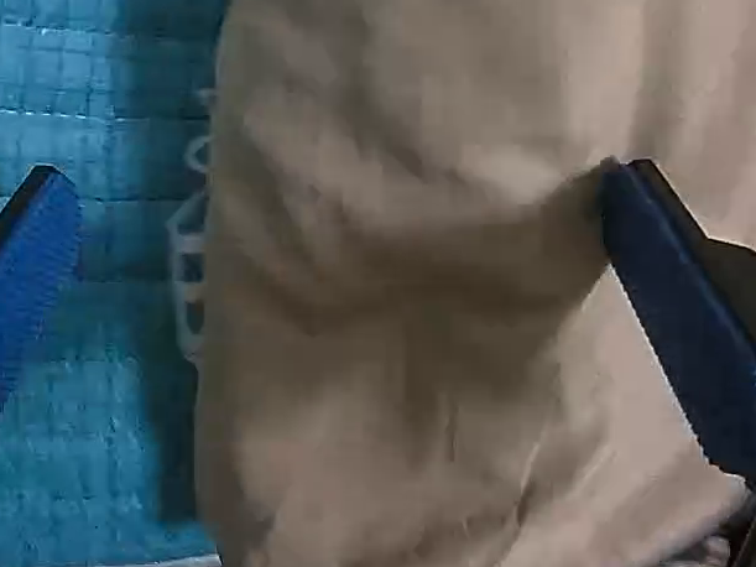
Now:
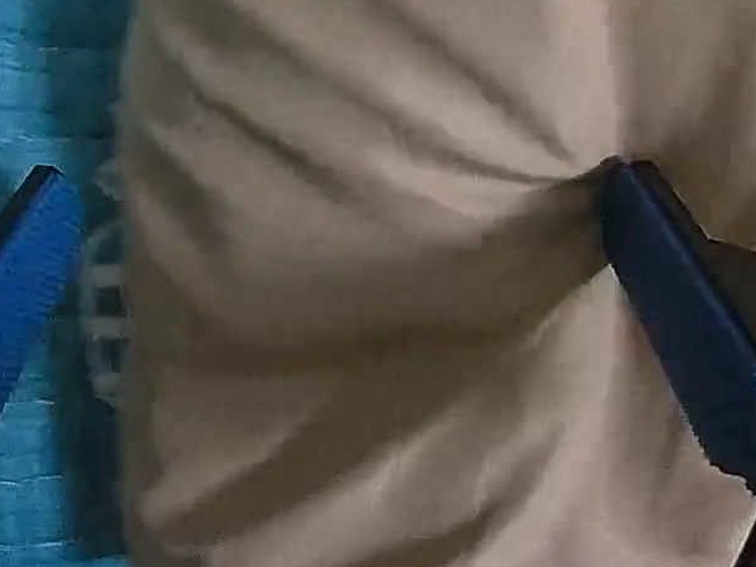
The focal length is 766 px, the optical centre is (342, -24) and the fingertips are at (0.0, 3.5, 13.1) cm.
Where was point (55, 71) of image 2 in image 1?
[144, 58]
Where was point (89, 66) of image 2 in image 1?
[179, 54]
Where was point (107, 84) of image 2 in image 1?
[197, 70]
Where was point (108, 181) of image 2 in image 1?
[197, 157]
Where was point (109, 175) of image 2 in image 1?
[198, 151]
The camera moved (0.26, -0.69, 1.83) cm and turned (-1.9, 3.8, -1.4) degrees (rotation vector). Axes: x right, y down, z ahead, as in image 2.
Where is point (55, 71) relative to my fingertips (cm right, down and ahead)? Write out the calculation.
Match in image 1: (144, 58)
Lens distortion: significant, but it mostly cancels in the depth
Corrected for the turn = (144, 58) rotated by (1.9, -3.8, 1.4) degrees = (88, 28)
Parallax in y = 28 - 71 = -43 px
Pixels from centre = 28 - (-24) = 52 px
Depth = (focal length * move down - pixels from centre * move ahead) / parallax = (766 * (-0.69) - 52 * 1.83) / (-43) = (-528.54 - 95.16) / (-43) = -623.7 / (-43) = 14.5 cm
Right of the camera ≈ -5.8 cm
Down from the camera ≈ 1.9 cm
Offset = (right, down, depth) - fingertips = (-5.8, 1.9, 14.5) - (0.0, 3.5, 13.1) = (-5.8, -1.6, 1.4) cm
Is that point where the fingertips would close? no
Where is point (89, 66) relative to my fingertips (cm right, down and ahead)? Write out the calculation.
Match in image 1: (179, 54)
Lens distortion: small
Corrected for the turn = (179, 54) rotated by (1.9, -3.8, 1.4) degrees = (124, 25)
Parallax in y = 25 - 66 = -41 px
Pixels from centre = 25 - (-24) = 49 px
Depth = (focal length * move down - pixels from centre * move ahead) / parallax = (766 * (-0.69) - 49 * 1.83) / (-41) = (-528.54 - 89.67) / (-41) = -618.21 / (-41) = 15.1 cm
Right of the camera ≈ -5.2 cm
Down from the camera ≈ 1.8 cm
Offset = (right, down, depth) - fingertips = (-5.2, 1.8, 15.1) - (0.0, 3.5, 13.1) = (-5.2, -1.7, 2.0) cm
Is that point where the fingertips would close? no
